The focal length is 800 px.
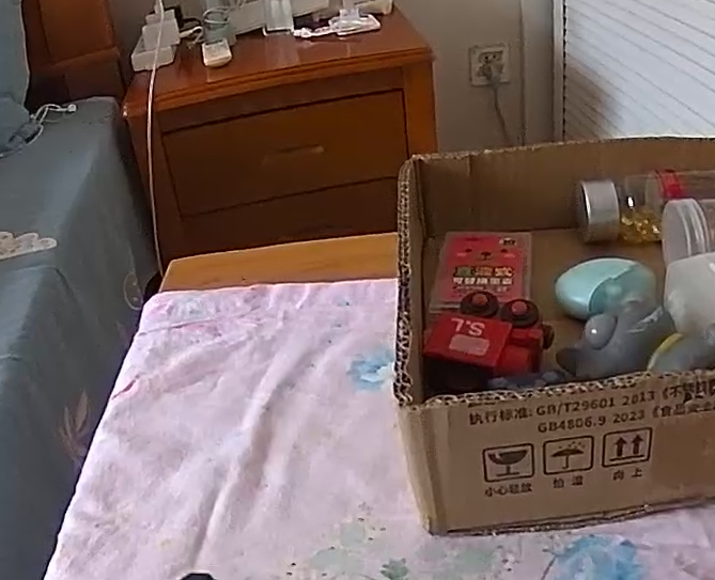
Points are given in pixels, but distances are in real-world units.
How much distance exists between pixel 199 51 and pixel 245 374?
1.007m

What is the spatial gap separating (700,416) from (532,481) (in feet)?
0.243

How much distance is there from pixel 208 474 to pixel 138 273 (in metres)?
0.840

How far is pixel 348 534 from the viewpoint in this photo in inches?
13.67

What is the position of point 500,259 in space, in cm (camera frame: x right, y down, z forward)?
(8.5, -1.9, 47.2)

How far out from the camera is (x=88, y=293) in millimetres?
921

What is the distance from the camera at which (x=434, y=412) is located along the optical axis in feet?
0.964

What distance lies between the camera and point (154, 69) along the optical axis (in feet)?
3.824

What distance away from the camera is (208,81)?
1182 mm

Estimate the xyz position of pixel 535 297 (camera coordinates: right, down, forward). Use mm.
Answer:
(104, 4, 458)

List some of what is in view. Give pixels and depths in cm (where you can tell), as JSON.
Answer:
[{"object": "cardboard box", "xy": [694, 438], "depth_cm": 30.0}, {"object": "red toy truck", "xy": [480, 345], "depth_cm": 37.2}, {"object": "pink floral cloth", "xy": [305, 512], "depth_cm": 36.2}, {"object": "teal round case", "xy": [602, 287]}, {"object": "wooden nightstand", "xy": [280, 126], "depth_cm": 122.1}, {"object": "red flat pack", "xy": [484, 263], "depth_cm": 47.1}]

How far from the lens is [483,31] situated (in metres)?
1.601

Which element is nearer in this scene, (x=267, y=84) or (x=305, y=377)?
(x=305, y=377)

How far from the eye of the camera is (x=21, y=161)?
109.2cm

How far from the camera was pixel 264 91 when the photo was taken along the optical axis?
3.882 feet

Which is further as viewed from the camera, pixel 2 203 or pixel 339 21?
pixel 339 21

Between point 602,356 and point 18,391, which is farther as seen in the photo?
point 18,391

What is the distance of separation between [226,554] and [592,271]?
0.242 meters
